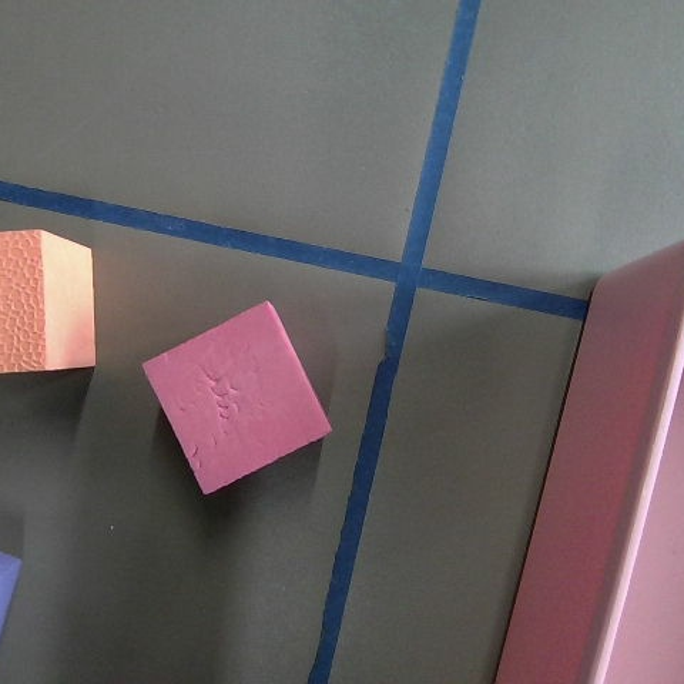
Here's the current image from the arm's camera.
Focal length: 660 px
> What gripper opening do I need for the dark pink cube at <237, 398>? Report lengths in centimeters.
6.0 cm wide.
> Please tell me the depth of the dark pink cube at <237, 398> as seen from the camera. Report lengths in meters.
0.274 m, roughly.
